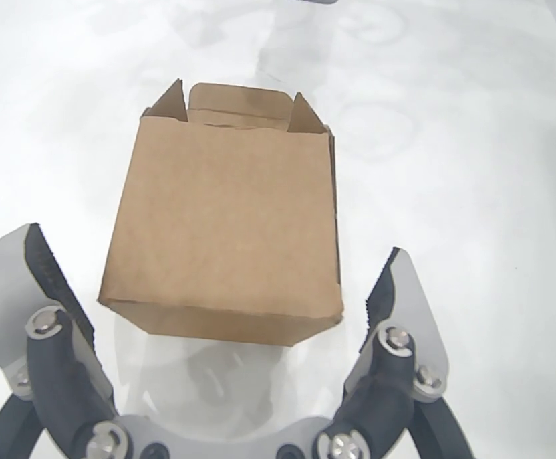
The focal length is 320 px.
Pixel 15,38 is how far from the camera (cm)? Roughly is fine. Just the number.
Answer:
24
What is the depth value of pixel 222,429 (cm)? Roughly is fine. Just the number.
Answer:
15
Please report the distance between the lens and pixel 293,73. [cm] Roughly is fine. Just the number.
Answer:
27
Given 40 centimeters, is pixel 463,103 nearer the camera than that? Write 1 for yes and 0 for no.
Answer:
1
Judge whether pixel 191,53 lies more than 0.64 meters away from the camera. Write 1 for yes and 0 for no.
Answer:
0
